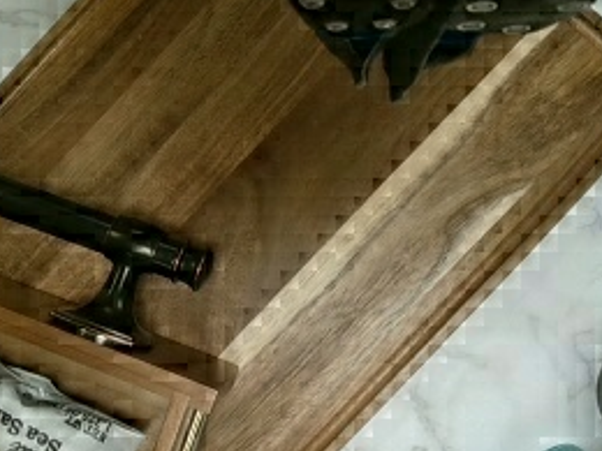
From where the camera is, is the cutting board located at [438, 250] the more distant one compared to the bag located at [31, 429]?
yes
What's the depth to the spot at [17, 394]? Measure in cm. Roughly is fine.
about 38 centimeters
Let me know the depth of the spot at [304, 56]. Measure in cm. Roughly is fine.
about 44 centimeters
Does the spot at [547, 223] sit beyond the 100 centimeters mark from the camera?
no
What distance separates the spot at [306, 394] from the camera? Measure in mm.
about 432 millimeters
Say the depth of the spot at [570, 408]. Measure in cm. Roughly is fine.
about 44 centimeters
